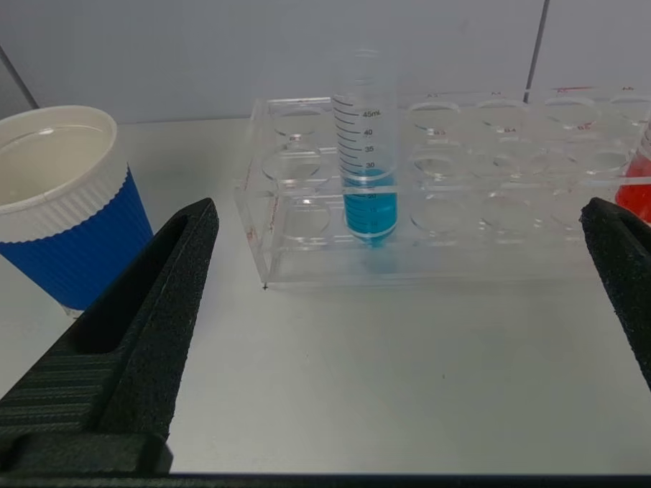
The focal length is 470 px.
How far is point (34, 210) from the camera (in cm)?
20.8
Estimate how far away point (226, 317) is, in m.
0.27
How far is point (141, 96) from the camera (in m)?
0.40
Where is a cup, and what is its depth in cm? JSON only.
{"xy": [42, 200], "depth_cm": 20.6}
